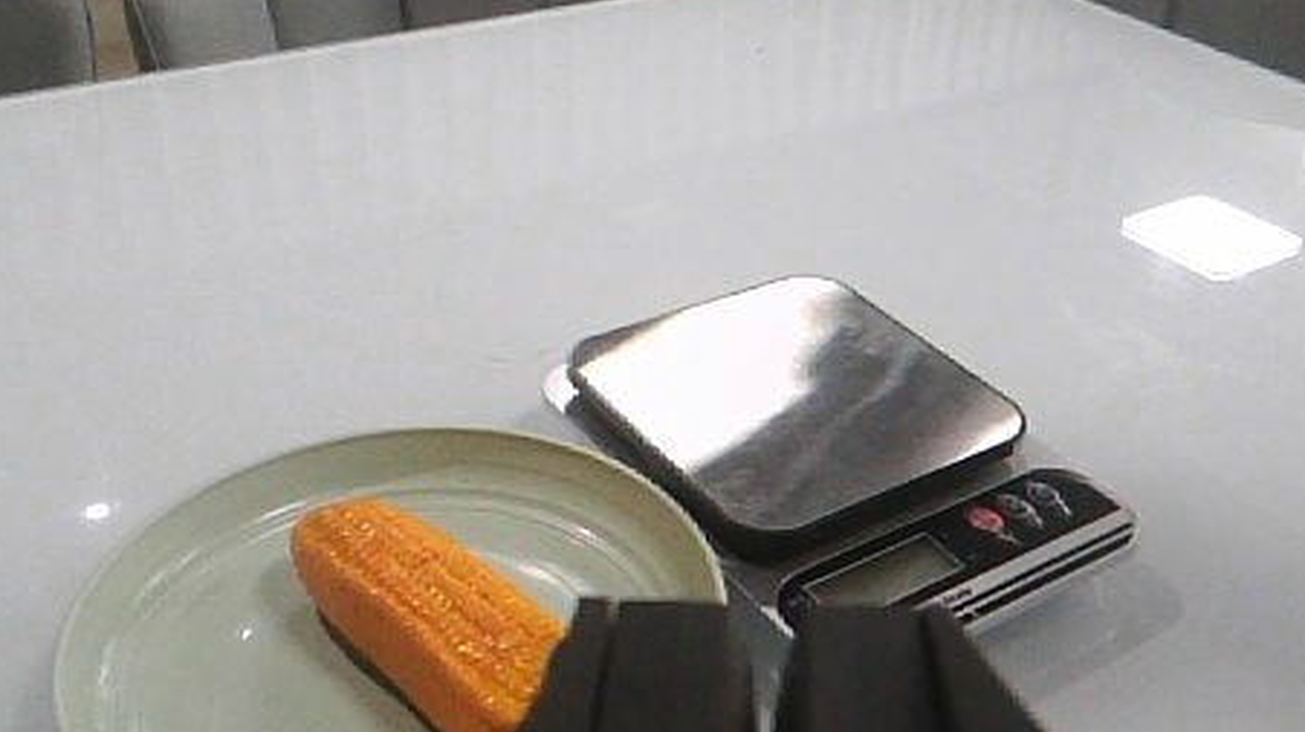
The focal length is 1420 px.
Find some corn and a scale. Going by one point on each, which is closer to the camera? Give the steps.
Corn: pixel (418, 606), depth ≈ 41.9 cm
Scale: pixel (849, 464), depth ≈ 50.5 cm
Compare the depths: 41.9 < 50.5
Closer to the camera: corn
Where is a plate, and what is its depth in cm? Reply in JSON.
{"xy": [212, 716], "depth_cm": 42.3}
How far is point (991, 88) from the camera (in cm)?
92.5
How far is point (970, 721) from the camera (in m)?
0.092
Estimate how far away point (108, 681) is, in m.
0.422
